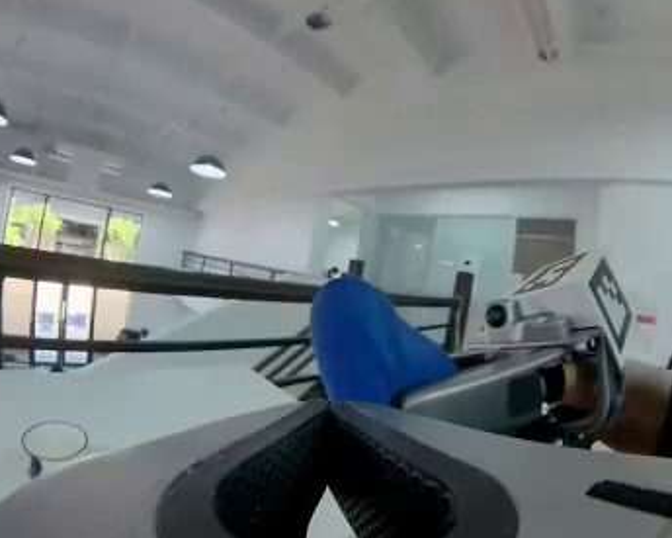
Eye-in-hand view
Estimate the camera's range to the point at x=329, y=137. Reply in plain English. Approximately 4.12 m.
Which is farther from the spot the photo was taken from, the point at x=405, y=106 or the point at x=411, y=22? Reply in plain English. Farther: the point at x=405, y=106
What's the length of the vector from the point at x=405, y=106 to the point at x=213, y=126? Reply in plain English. Just about 3.47 m.
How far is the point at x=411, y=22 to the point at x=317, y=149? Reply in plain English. Just about 2.22 m.
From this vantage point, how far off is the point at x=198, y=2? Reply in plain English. Close to 2.26 m.
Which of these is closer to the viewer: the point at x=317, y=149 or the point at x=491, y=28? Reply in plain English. Should be the point at x=491, y=28.
